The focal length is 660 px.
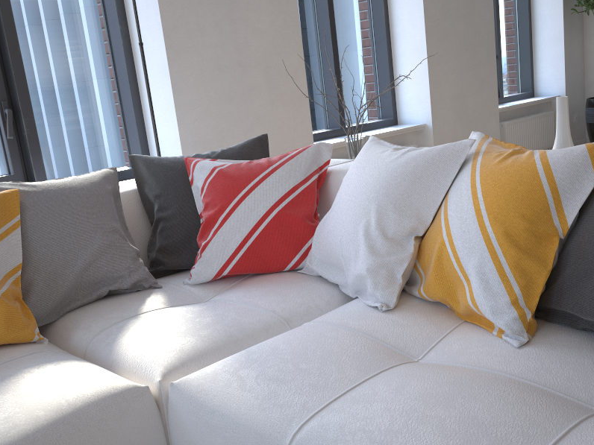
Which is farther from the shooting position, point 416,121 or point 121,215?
point 416,121

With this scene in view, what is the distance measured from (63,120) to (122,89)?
385 millimetres

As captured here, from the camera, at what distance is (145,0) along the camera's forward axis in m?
3.57

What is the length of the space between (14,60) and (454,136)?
337cm

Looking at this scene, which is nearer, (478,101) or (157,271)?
(157,271)

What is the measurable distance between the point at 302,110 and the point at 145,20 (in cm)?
112

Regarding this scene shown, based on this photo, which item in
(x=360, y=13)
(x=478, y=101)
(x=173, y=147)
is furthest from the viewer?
(x=478, y=101)

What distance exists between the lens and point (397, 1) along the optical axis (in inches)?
203

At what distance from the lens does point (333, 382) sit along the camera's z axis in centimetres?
136

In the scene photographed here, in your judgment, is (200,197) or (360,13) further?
(360,13)

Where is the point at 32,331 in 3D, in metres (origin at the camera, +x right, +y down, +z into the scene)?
(-0.72, 0.30, 1.82)

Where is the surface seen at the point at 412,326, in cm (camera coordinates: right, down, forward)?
(28, 25, 160)

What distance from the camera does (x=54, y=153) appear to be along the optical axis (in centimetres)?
365

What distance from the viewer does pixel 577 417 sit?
1127 millimetres

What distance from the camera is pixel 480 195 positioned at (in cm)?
157

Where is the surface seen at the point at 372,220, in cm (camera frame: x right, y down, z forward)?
(20, -1, 177)

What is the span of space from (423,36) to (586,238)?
3.94 metres

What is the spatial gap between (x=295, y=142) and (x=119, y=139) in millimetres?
1070

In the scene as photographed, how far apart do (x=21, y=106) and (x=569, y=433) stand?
310 centimetres

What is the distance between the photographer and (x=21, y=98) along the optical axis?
11.1 ft

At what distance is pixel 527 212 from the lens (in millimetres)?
1467

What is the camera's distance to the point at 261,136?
2.58 m

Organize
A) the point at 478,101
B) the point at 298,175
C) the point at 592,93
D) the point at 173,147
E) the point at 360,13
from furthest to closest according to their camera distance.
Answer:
the point at 592,93
the point at 478,101
the point at 360,13
the point at 173,147
the point at 298,175
